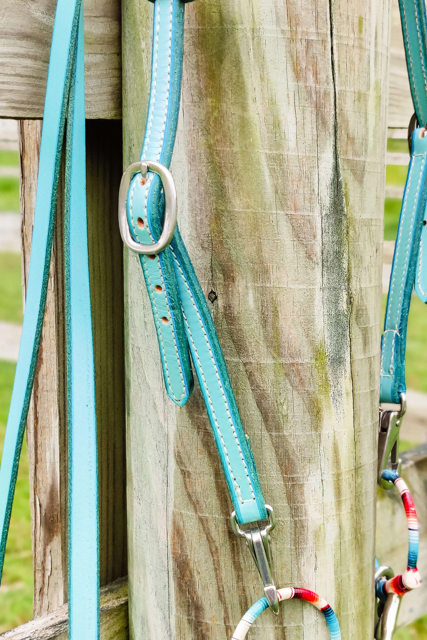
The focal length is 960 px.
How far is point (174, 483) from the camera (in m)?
0.624
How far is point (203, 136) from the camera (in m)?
0.594
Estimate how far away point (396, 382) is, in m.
0.712
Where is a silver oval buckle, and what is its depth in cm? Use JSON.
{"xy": [168, 207], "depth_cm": 54.3}
